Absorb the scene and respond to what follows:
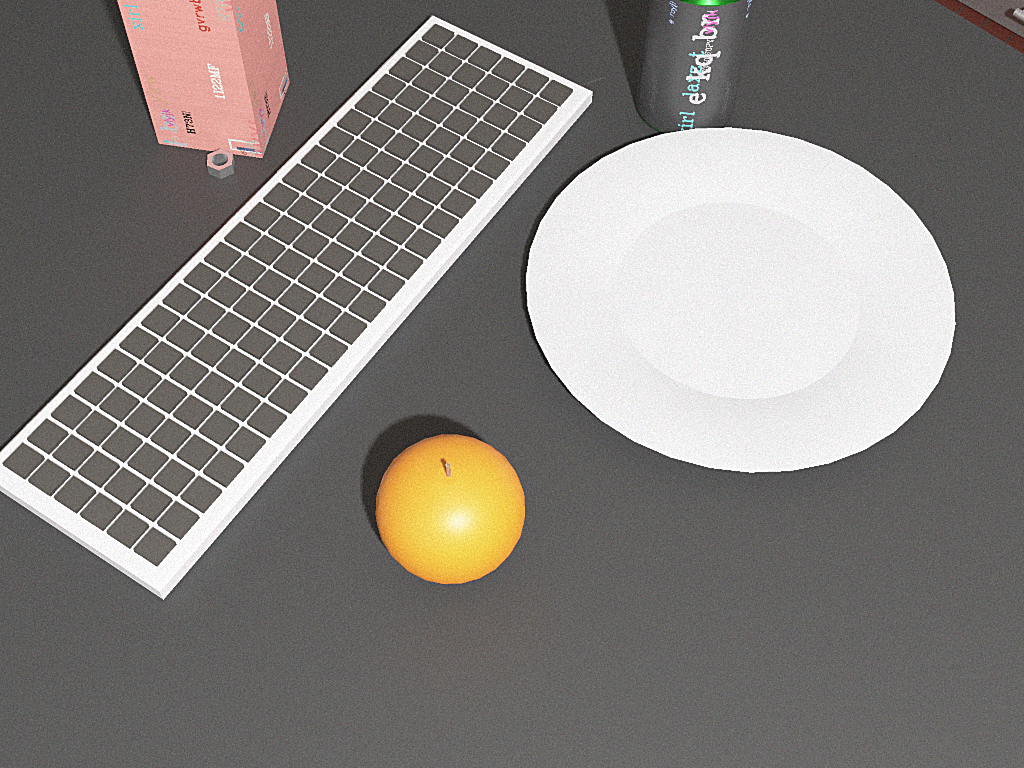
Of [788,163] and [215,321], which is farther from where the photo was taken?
[788,163]

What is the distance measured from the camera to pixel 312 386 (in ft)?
2.679

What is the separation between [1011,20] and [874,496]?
4.240 feet

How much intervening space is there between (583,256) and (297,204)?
181 millimetres

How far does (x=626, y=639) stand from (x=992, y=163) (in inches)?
16.48

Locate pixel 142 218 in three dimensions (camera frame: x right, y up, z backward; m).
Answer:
(-0.233, 0.105, -0.904)

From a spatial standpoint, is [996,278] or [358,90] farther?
[358,90]

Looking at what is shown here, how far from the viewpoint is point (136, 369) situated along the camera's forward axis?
822mm

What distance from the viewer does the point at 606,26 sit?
100.1cm

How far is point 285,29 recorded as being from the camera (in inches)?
39.25

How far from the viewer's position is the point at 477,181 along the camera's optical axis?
90.1 cm

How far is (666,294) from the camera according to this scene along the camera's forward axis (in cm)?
87.0

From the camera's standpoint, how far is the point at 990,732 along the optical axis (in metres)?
0.727

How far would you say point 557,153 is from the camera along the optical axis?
0.937 meters

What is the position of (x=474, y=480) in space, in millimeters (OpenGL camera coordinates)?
(-19, -49, -723)

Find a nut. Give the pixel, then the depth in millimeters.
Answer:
(219,158), 927 millimeters

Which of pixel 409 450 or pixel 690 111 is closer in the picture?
pixel 409 450

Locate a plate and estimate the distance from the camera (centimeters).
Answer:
(740,299), 86.9 centimeters

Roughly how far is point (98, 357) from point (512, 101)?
313 millimetres
